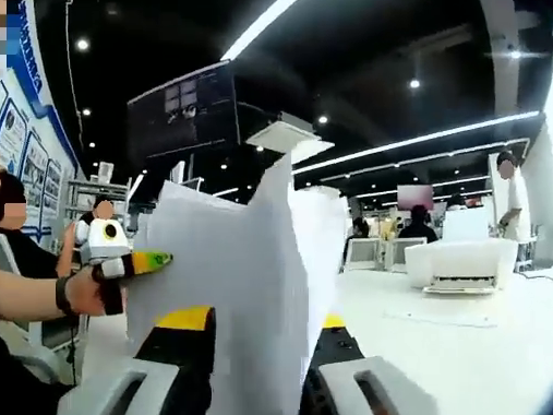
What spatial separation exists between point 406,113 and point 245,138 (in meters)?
2.774

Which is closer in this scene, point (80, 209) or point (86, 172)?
point (80, 209)

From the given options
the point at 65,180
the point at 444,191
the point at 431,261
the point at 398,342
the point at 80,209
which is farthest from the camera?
the point at 444,191

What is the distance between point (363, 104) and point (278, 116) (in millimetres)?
1345

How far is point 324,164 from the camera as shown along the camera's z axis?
5094 millimetres

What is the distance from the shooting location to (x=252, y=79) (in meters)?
2.635

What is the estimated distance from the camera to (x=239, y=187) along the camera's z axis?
18.225 ft

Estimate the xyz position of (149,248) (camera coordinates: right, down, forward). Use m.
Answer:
(-0.152, 0.051, 0.245)

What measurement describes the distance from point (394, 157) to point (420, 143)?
3.001 feet

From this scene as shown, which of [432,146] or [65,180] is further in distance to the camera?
[432,146]

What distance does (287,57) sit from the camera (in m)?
2.277

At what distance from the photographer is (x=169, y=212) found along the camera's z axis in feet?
0.797

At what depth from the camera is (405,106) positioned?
2988 mm

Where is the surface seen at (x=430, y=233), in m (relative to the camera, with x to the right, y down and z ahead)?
(1.728, 0.287, 2.138)

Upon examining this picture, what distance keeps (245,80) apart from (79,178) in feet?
15.654

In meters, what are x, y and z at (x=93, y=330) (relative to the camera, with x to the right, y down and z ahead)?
(-0.302, 0.215, 0.255)

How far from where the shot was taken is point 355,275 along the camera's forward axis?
102.5cm

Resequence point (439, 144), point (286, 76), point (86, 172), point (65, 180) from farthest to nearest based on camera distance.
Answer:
point (86, 172)
point (439, 144)
point (65, 180)
point (286, 76)

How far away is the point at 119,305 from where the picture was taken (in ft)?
0.842

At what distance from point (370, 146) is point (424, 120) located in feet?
4.470

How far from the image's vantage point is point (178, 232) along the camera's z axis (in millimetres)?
235

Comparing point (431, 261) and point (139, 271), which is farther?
point (431, 261)

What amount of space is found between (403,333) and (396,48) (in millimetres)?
2863
